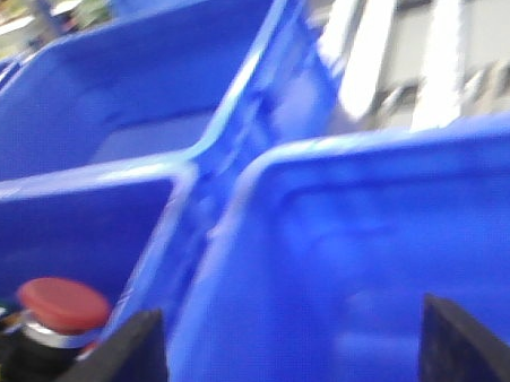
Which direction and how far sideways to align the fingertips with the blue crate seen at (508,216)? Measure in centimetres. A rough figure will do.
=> 14 cm to the right.
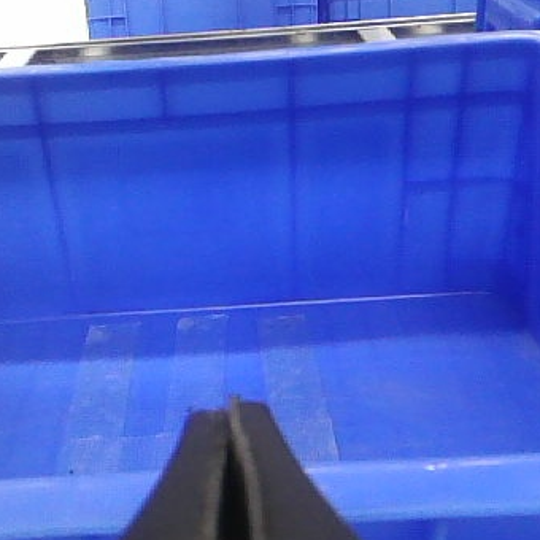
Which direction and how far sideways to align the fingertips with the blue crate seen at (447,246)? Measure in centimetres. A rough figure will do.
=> 13 cm to the right.
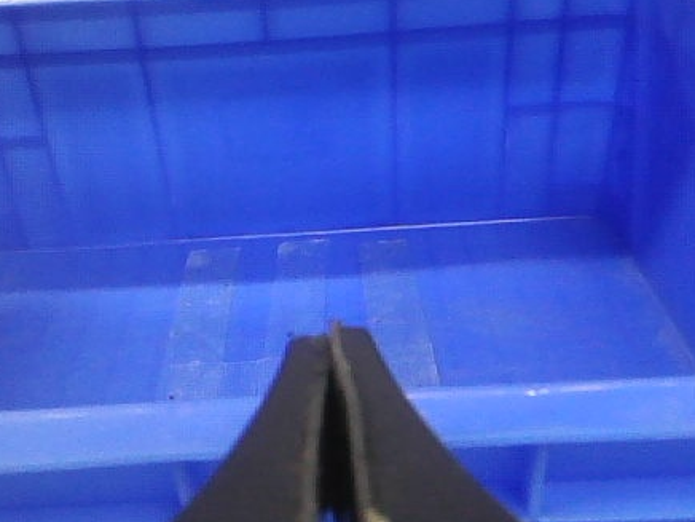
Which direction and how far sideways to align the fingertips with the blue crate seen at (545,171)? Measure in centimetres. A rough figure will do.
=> 13 cm to the right.
